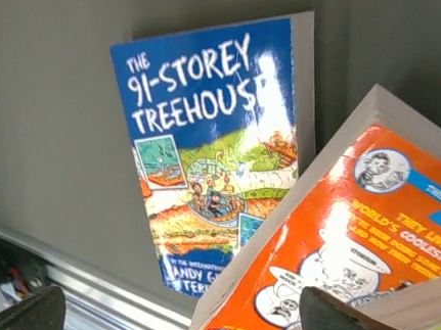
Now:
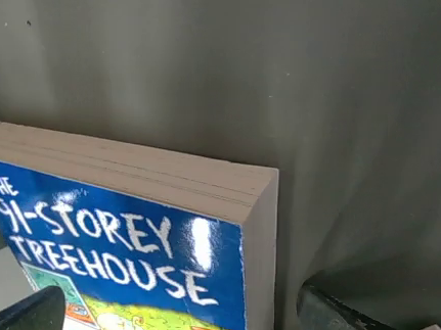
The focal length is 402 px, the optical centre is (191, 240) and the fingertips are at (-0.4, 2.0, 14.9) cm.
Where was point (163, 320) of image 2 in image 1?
[238, 143]
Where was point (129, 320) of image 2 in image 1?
[212, 159]
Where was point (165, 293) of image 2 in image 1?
[241, 110]
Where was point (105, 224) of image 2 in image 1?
[207, 61]
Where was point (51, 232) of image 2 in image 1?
[167, 91]
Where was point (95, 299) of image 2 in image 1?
[189, 149]
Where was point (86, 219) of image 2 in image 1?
[194, 63]
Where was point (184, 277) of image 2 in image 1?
[255, 84]
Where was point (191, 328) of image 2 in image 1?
[258, 139]
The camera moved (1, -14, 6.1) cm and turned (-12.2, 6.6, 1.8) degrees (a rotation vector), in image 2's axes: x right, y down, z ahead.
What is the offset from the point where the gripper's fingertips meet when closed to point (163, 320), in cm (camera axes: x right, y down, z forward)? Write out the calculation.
Match in image 1: (238, 143)
Lens distortion: small
Corrected for the turn = (238, 143) rotated by (12.2, -6.6, -1.8) degrees = (188, 46)
Shift in y = 46 − 320 = -274 px
Pixels from centre = 46 − 240 = -194 px
Depth = (focal length × move down − pixels from centre × move ahead) / shift = (402 × (-14) − (-194) × 6.1) / (-274) = (-5628 − (-1183.4)) / (-274) = -4444.6 / (-274) = 16.2 cm
Right of the camera = (x − centre x) × depth / focal length = (163 − 191) × 16.2 / 402 = -1.1 cm
Down from the camera = (y − centre y) × depth / focal length = (320 − 240) × 16.2 / 402 = 3.2 cm
From the fingertips = (right, down, depth) − fingertips = (-1.1, 3.2, 16.2) − (-0.4, 2.0, 14.9) = (-0.7, 1.2, 1.3) cm
Would the fingertips close on that exact spot? maybe
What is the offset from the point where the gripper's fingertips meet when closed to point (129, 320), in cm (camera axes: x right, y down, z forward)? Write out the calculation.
Match in image 1: (212, 159)
Lens distortion: small
Corrected for the turn = (212, 159) rotated by (12.2, -6.6, -1.8) degrees = (161, 64)
Shift in y = 64 − 320 = -256 px
Pixels from centre = 64 − 240 = -176 px
Depth = (focal length × move down − pixels from centre × move ahead) / shift = (402 × (-14) − (-176) × 6.1) / (-256) = (-5628 − (-1073.6)) / (-256) = -4554.4 / (-256) = 17.8 cm
Right of the camera = (x − centre x) × depth / focal length = (129 − 191) × 17.8 / 402 = -2.7 cm
Down from the camera = (y − centre y) × depth / focal length = (320 − 240) × 17.8 / 402 = 3.5 cm
From the fingertips = (right, down, depth) − fingertips = (-2.7, 3.5, 17.8) − (-0.4, 2.0, 14.9) = (-2.3, 1.5, 2.9) cm
Would the fingertips close on that exact spot? no
